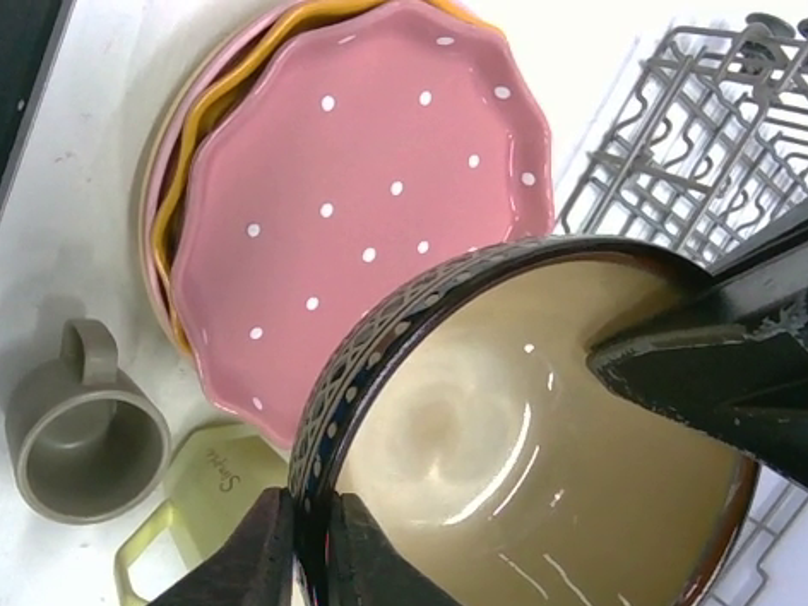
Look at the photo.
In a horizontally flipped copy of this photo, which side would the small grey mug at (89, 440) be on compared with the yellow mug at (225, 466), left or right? right
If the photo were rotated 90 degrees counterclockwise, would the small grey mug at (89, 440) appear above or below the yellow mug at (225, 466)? below
